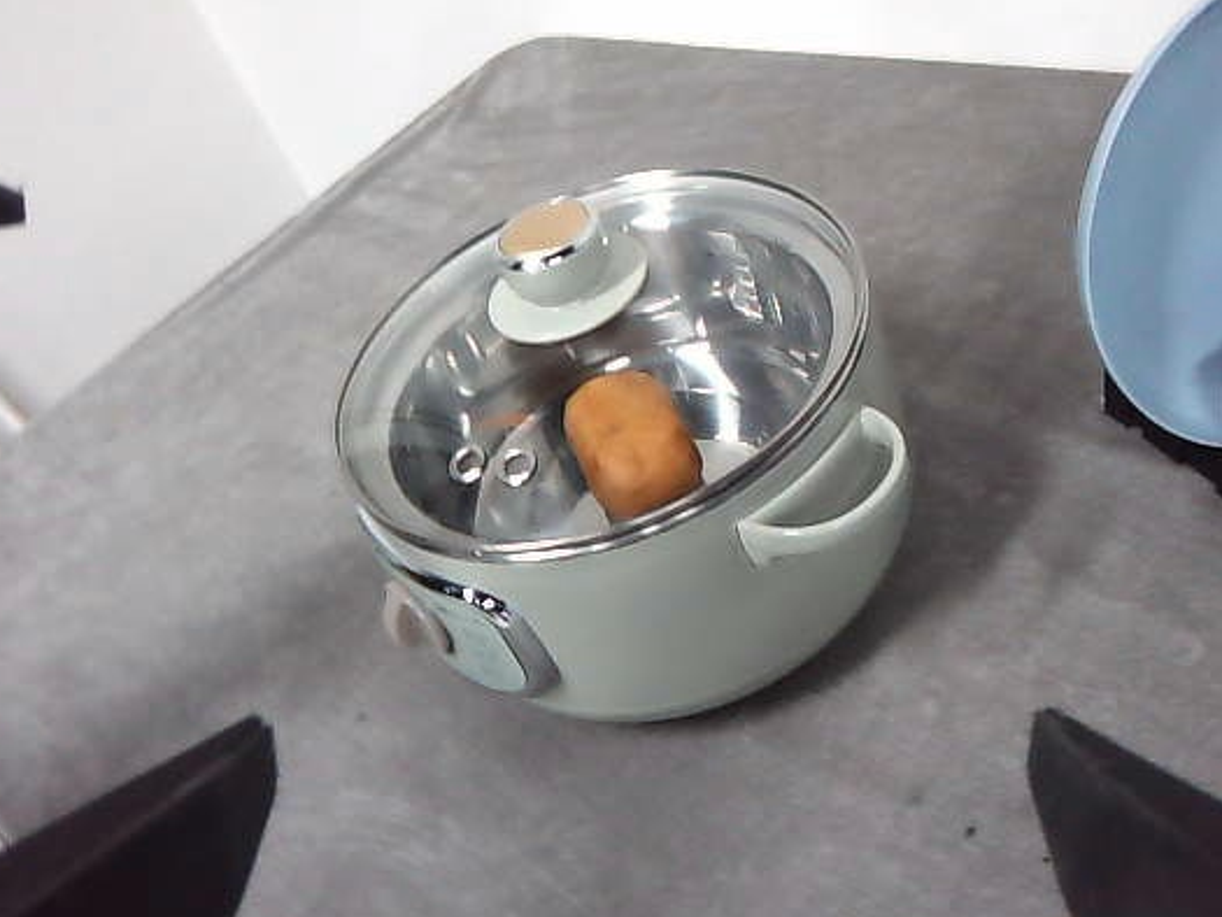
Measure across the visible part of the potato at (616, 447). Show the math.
Real size ~ 5.1 cm
Edges: (580, 466), (680, 416)
Size in the image = sqrt((680 - 580)**2 + (466 - 416)**2) = 112 px
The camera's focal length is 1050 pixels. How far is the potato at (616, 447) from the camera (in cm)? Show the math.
Depth = focal length * real size / size in the image = 1050 * 5.1 / 112 = 47.8 cm
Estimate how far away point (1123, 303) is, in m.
0.44
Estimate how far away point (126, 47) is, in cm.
137.5
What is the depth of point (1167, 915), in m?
0.09
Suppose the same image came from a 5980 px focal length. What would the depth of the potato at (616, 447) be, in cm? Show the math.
Depth = focal length * real size / size in the image = 5980 * 5.1 / 112 = 272.3 cm
